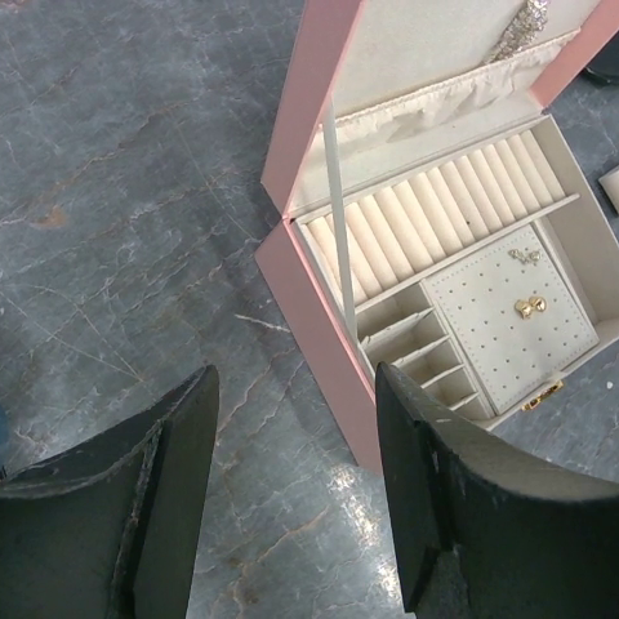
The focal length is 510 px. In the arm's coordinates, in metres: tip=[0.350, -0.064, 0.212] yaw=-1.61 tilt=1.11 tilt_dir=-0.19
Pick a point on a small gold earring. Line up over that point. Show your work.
Small gold earring: at (522, 306)
Where the gripper would land: (213, 401)
Error right in the image ≈ 0.195 m
Error up in the image ≈ 0.060 m
Image right, in the arm's axes = (cos(yaw), sin(yaw)) = (cos(-1.61), sin(-1.61)) = (-0.039, -0.999)
Image up, in the arm's axes = (-sin(yaw), cos(yaw)) = (0.999, -0.039)
Move = error right × image right + error up × image up = 0.195 × (-0.039, -0.999) + 0.060 × (0.999, -0.039) = (0.052, -0.197) m
New position = tip + move = (0.350, -0.064) + (0.052, -0.197) = (0.402, -0.261) m
Distance to move = √(0.052² + (-0.197)²) = 0.204 m
Lined up before moving (within 0.02 m)? 0.204 ≥ 0.02, so no
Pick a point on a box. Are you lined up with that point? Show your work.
Box: at (393, 110)
Where the gripper would land: (213, 401)
Error right in the image ≈ 0.080 m
Error up in the image ≈ 0.153 m
Image right, in the arm's axes = (cos(yaw), sin(yaw)) = (cos(-1.61), sin(-1.61)) = (-0.039, -0.999)
Image up, in the arm's axes = (-sin(yaw), cos(yaw)) = (0.999, -0.039)
Move = error right × image right + error up × image up = 0.080 × (-0.039, -0.999) + 0.153 × (0.999, -0.039) = (0.150, -0.086) m
New position = tip + move = (0.350, -0.064) + (0.150, -0.086) = (0.500, -0.150) m
Distance to move = √(0.150² + (-0.086)²) = 0.173 m
Lined up (within 0.02 m)? 0.173 ≥ 0.02, so no
